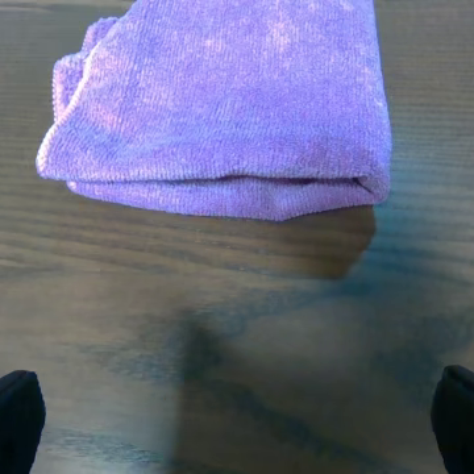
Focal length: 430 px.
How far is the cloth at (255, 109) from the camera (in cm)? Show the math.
Real size: about 15.1 cm
Opposite edges: (54, 109), (386, 109)
Size in pixels = 386 - 54 = 332 px
Depth = focal length * real size / size in pixels = 430 * 15.1 / 332 = 19.6 cm
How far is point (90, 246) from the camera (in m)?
0.203
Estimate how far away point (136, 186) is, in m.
0.187
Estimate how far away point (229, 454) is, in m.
0.159
